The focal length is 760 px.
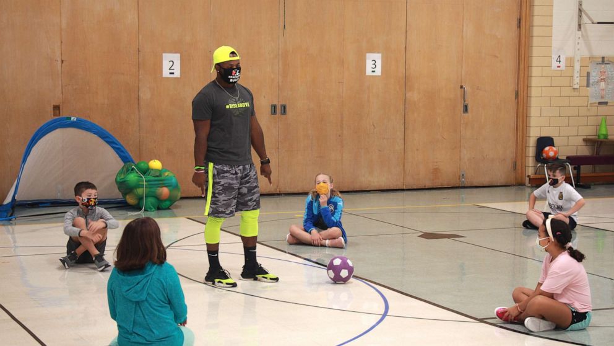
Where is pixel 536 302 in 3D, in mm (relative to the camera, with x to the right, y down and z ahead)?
(1532, 860, 5062)

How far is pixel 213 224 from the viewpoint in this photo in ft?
20.8

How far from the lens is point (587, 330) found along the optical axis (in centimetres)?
513

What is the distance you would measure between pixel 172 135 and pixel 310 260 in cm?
514

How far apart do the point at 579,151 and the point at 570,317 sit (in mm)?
9809

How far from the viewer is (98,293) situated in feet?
19.8

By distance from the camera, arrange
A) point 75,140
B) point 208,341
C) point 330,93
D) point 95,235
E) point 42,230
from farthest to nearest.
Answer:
point 330,93 → point 75,140 → point 42,230 → point 95,235 → point 208,341

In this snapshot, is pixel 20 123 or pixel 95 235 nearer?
pixel 95 235

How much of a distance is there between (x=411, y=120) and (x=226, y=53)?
7435mm

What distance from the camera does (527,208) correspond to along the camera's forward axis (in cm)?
1120

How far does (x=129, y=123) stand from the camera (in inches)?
456

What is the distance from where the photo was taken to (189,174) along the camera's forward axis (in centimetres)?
1197

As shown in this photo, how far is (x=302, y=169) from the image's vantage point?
12594mm

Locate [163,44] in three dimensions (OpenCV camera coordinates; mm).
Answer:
(-2200, -1972, 11664)

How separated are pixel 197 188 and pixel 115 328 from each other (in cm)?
694

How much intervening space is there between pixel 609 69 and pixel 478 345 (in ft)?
35.3

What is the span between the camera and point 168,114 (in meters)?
11.8

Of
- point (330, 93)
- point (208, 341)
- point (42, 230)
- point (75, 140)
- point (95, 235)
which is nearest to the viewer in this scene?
point (208, 341)

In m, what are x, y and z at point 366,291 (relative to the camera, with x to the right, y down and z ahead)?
(0.49, 0.96, 6.19)

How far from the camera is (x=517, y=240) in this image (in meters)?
8.59

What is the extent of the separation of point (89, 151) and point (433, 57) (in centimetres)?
607

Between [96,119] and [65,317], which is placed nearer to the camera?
[65,317]

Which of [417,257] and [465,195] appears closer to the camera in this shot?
[417,257]
